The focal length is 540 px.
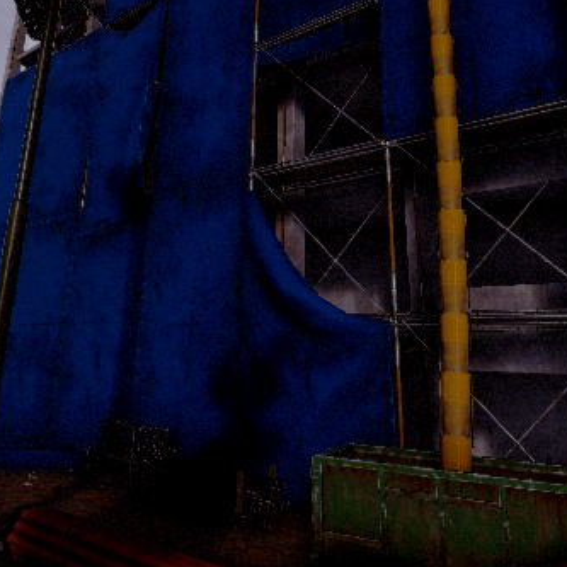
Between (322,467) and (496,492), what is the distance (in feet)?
7.96

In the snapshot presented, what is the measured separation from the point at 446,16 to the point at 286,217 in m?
6.94

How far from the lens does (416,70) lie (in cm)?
1220

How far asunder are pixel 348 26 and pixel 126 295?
1038 centimetres

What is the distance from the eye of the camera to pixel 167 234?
16.3 meters

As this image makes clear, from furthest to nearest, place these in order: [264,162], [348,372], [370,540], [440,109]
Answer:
1. [264,162]
2. [348,372]
3. [440,109]
4. [370,540]

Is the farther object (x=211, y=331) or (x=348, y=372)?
(x=211, y=331)

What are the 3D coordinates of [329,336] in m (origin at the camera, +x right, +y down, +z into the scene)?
(0.96, 1.08, 12.52)

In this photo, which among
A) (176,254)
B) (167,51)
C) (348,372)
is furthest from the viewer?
(167,51)

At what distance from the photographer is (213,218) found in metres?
15.3

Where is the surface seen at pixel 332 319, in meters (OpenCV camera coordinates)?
(1.02, 0.70, 12.21)

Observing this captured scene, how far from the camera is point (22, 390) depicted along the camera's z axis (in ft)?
64.4

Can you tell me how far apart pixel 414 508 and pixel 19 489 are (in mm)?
9405

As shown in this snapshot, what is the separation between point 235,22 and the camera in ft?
52.0

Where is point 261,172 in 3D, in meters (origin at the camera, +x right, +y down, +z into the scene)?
(-0.62, -3.05, 14.62)

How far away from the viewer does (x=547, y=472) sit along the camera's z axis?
9474 millimetres

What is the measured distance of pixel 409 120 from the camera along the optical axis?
12170 mm

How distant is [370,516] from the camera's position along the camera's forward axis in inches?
345

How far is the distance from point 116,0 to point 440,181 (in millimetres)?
16465

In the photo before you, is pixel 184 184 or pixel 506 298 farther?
pixel 184 184

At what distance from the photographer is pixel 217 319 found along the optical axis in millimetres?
14752

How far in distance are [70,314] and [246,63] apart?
10.3m

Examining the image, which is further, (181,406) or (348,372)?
(181,406)
